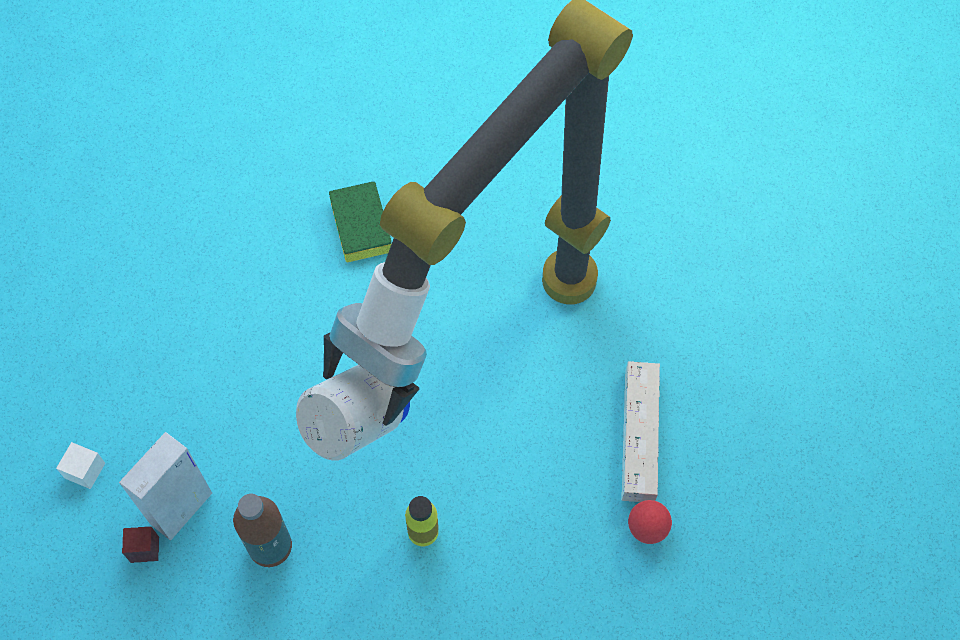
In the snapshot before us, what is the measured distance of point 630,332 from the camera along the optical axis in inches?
74.41

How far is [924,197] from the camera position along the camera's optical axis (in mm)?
1996

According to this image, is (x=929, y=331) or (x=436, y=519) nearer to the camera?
(x=436, y=519)

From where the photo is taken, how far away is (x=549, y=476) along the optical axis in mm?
1790

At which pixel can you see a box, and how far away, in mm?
(166,486), 1632 mm

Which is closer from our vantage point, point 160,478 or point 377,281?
point 377,281

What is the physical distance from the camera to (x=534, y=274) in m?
1.932

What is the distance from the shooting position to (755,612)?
170.8 cm

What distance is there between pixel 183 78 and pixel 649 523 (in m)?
1.043

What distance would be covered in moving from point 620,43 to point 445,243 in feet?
0.928

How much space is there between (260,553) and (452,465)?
0.967 ft

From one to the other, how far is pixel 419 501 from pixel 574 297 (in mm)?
411

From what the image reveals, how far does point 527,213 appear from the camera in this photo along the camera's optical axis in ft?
6.494

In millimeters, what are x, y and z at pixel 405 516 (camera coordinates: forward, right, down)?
(1686, -98, 258)

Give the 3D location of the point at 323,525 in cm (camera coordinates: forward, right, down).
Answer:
(175.7, -21.4, 28.1)

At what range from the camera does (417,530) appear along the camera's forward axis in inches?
66.18

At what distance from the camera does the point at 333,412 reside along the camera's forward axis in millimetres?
1440

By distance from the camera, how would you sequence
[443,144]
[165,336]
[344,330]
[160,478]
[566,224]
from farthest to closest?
[443,144] > [165,336] > [566,224] > [160,478] > [344,330]
